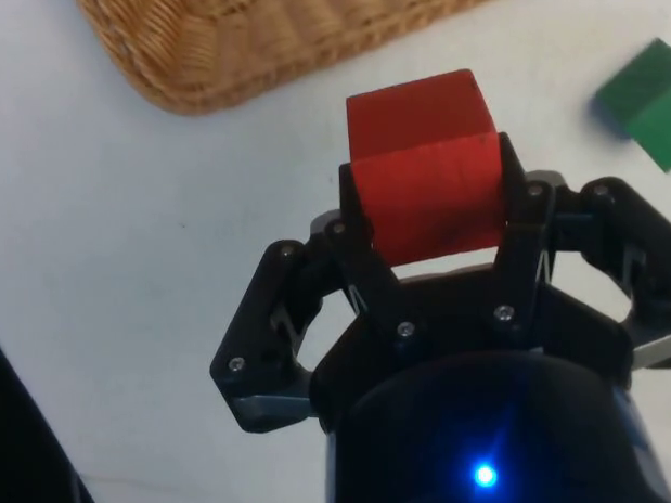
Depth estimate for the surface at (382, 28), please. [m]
0.343 meters from the camera.
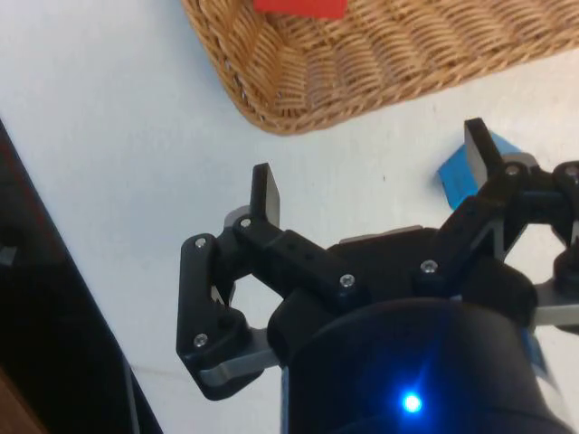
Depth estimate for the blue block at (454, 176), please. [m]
0.414 meters from the camera.
